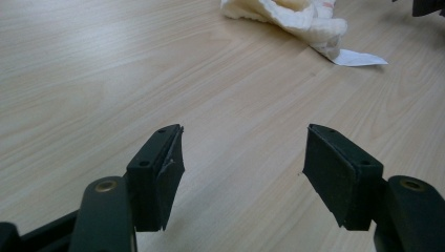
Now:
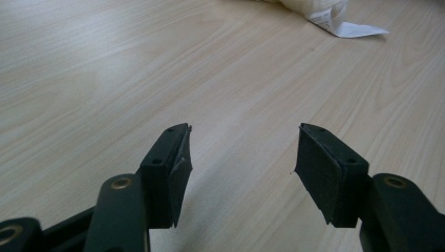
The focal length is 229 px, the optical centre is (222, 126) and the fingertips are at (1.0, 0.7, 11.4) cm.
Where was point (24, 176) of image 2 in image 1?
[26, 182]
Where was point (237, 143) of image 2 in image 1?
[237, 162]
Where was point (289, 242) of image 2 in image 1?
out of view
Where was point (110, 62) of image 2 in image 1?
[119, 73]
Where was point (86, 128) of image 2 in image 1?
[91, 137]
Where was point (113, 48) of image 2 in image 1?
[123, 60]
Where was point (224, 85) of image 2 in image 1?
[227, 104]
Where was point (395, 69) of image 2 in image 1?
[391, 100]
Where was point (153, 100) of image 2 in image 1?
[158, 113]
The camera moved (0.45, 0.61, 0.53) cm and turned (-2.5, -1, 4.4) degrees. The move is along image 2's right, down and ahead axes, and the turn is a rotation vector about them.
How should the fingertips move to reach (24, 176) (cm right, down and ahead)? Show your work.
Match in image 1: (26, 182)
Lens distortion: small
With the camera's turn undone = (26, 182) rotated by (2.5, 1, -4.4) degrees = (39, 185)
Parallax in x = 39 - 24 = 15 px
Pixels from centre = 39 - 222 = -183 px
Depth = (focal length × move right - pixels from centre × move ahead) / parallax = (229 × 0.45 - (-183) × 0.53) / 15 = (103.05 - (-96.99)) / 15 = 200.04 / 15 = 13.3 cm
Right of the camera ≈ -11.7 cm
Down from the camera ≈ 3.0 cm
From the fingertips = (right, down, depth) - fingertips = (-11.7, 3.0, 13.3) - (1.0, 0.7, 11.4) = (-12.7, 2.3, 1.9) cm
Between the fingers? no
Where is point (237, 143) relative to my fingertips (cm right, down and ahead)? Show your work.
Match in image 1: (237, 162)
Lens distortion: small
With the camera's turn undone = (237, 162) rotated by (2.5, 1, -4.4) degrees = (243, 150)
Parallax in y = 150 - 143 = 7 px, too small to triangulate
Depth by eye ≈ 16.1 cm
Right of the camera = (x - centre x) × depth / focal length = (237 - 222) × 16.1 / 229 = 1.1 cm
Down from the camera = (y - centre y) × depth / focal length = (143 - 126) × 16.1 / 229 = 1.2 cm
From the fingertips = (right, down, depth) - fingertips = (1.1, 1.2, 16.1) - (1.0, 0.7, 11.4) = (0.1, 0.5, 4.7) cm
Between the fingers? no
